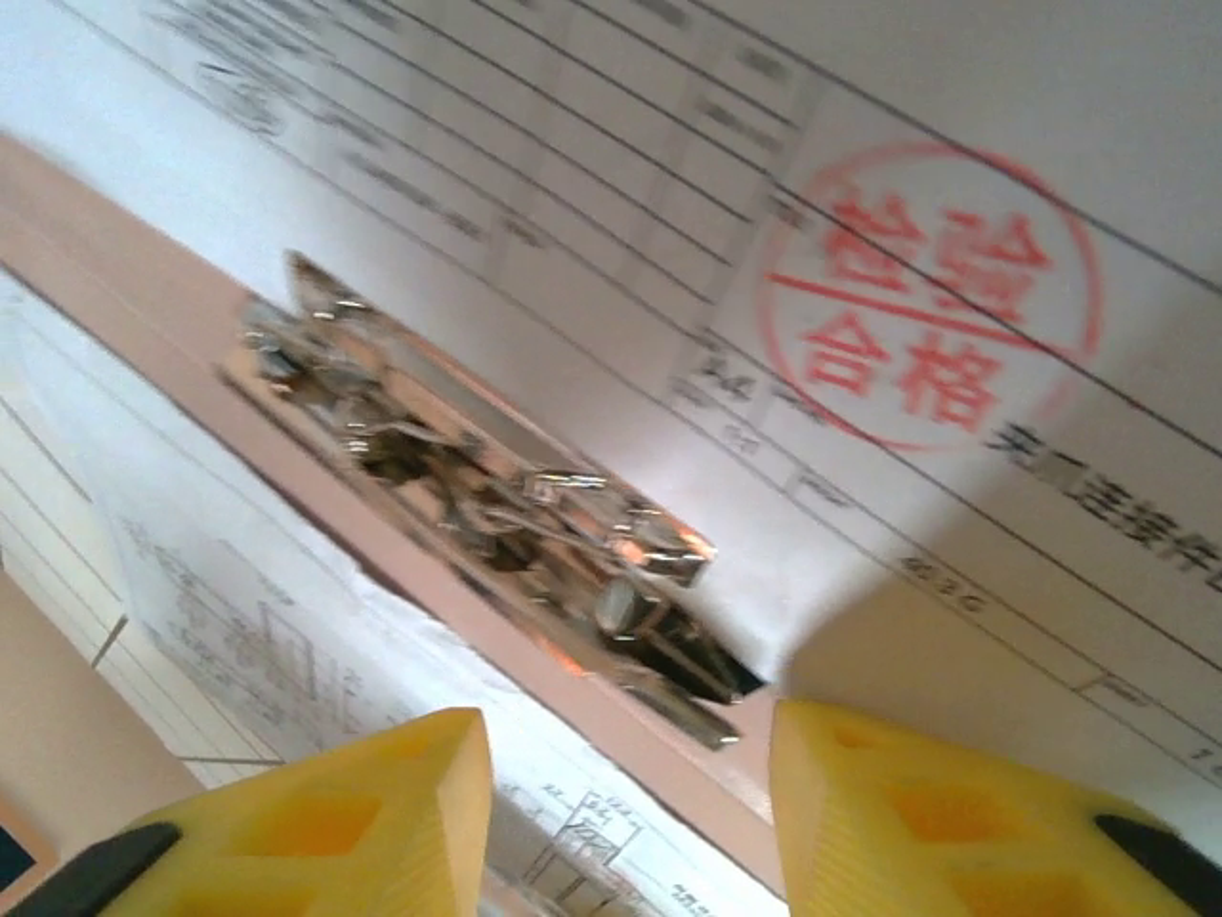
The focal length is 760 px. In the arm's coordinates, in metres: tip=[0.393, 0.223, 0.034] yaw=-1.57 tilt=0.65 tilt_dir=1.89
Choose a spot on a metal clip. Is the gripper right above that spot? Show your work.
Metal clip: pixel (537, 545)
Where the gripper would land: (692, 661)
Error right in the picture ≈ -0.026 m
Error up in the picture ≈ 0.008 m
Picture right, in the arm's axes = (cos(yaw), sin(yaw)) = (cos(-1.57), sin(-1.57)) = (0.001, -1.000)
Picture up, in the arm's axes = (-sin(yaw), cos(yaw)) = (1.000, 0.001)
Move = error right × picture right + error up × picture up = -0.026 × (0.001, -1.000) + 0.008 × (1.000, 0.001) = (0.008, 0.026) m
New position = tip + move = (0.393, 0.223) + (0.008, 0.026) = (0.401, 0.249) m
Distance to move = √(0.008² + 0.026²) = 0.027 m
Lined up (within 0.02 m)? 0.027 ≥ 0.02, so no
